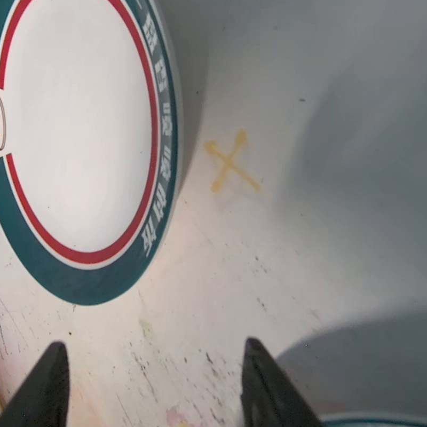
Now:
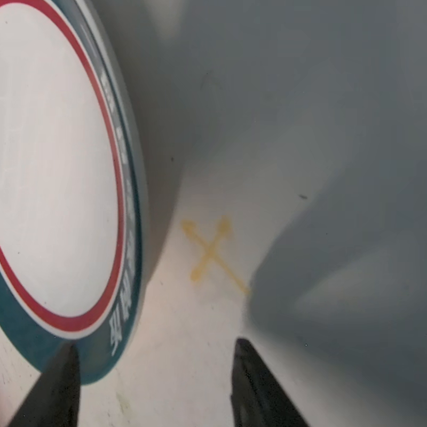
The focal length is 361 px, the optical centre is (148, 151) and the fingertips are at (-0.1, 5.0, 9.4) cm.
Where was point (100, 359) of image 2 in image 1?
[127, 273]
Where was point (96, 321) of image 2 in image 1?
[123, 247]
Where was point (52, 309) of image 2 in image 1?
[79, 248]
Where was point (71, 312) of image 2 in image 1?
[99, 246]
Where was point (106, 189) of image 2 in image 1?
[141, 124]
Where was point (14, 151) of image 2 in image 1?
[49, 115]
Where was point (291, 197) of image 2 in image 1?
[296, 101]
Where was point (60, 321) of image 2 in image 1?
[86, 256]
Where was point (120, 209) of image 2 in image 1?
[154, 138]
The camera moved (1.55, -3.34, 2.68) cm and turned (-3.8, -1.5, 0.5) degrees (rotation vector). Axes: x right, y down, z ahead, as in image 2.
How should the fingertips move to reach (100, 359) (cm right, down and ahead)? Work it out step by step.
In image 1: (127, 273)
Lens distortion: small
Without the rotation = (127, 273) rotated by (3.8, 1.5, -0.5) degrees = (138, 247)
Disparity in y = 247 − 359 = -112 px
Pixels from centre = 247 − 151 = 96 px
Depth = (focal length × move down − pixels from centre × move ahead) ÷ disparity = (361 × (-3.34) − 96 × 2.68) ÷ (-112) = (-1205.74 − 257.28) ÷ (-112) = -1463.02 ÷ (-112) = 13.1 cm
Right of the camera ≈ -1.7 cm
Down from the camera ≈ 7.1 cm
From the fingertips = (right, down, depth) − fingertips = (-1.7, 7.1, 13.1) − (-0.1, 5.0, 9.4) = (-1.6, 2.1, 3.7) cm
Between the fingers? no
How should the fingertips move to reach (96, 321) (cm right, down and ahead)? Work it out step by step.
In image 1: (123, 247)
Lens distortion: small
Without the rotation = (123, 247) rotated by (3.8, 1.5, -0.5) degrees = (134, 222)
Disparity in y = 222 − 321 = -99 px
Pixels from centre = 222 − 151 = 71 px
Depth = (focal length × move down − pixels from centre × move ahead) ÷ disparity = (361 × (-3.34) − 71 × 2.68) ÷ (-99) = (-1205.74 − 190.28) ÷ (-99) = -1396.02 ÷ (-99) = 14.1 cm
Right of the camera ≈ -2.0 cm
Down from the camera ≈ 6.2 cm
From the fingertips = (right, down, depth) − fingertips = (-2.0, 6.2, 14.1) − (-0.1, 5.0, 9.4) = (-1.9, 1.2, 4.7) cm
Between the fingers? no
